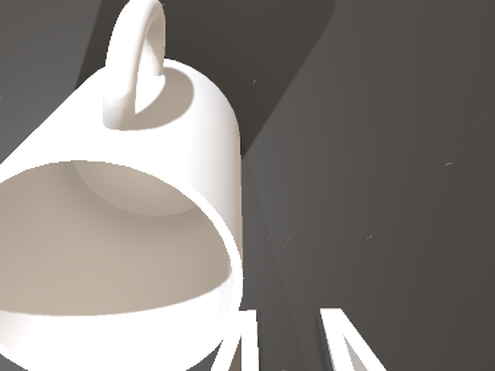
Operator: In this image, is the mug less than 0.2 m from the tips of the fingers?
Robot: yes
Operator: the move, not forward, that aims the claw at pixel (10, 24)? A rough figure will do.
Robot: left 0.12 m, then up 0.04 m
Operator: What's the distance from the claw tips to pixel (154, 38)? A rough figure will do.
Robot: 0.13 m
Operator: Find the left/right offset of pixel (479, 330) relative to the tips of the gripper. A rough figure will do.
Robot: right 0.14 m
